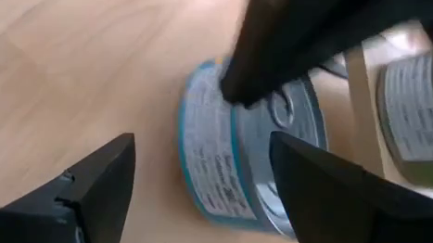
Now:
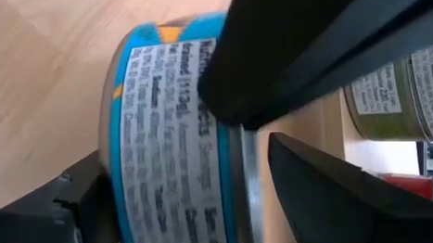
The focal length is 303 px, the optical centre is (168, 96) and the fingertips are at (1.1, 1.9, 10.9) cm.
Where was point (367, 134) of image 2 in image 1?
[418, 181]
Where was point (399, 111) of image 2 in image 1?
out of view
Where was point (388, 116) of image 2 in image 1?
out of view
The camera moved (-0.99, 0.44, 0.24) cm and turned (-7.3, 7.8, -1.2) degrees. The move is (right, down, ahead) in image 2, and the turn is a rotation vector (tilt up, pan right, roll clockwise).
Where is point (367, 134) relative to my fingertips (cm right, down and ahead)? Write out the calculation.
In image 1: (418, 181)
Lens distortion: small
Corrected for the turn = (418, 181) rotated by (7.3, -7.8, 1.2) degrees = (349, 139)
Disparity in x = 349 − 367 = -18 px
Pixels from centre = 349 − 168 = 181 px
Depth = (focal length × move right − pixels from centre × move ahead) / disparity = (303 × (-0.99) − 181 × 0.24) / (-18) = (-299.97 − 43.44) / (-18) = -343.41 / (-18) = 19.1 cm
Right of the camera ≈ 12.7 cm
Down from the camera ≈ 2.4 cm
From the fingertips = (right, down, depth) − fingertips = (12.7, 2.4, 19.1) − (1.1, 1.9, 10.9) = (11.6, 0.5, 8.2) cm
Is that point where the fingertips would close? no
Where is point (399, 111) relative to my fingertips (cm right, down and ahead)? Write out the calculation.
In image 1: out of view, so can't triangulate
Depth by eye ≈ 17.0 cm
Right of the camera ≈ 13.1 cm
Down from the camera ≈ 0.9 cm
From the fingertips = (right, down, depth) − fingertips = (13.1, 0.9, 17.0) − (1.1, 1.9, 10.9) = (12.0, -1.0, 6.1) cm
Is that point where the fingertips would close? no
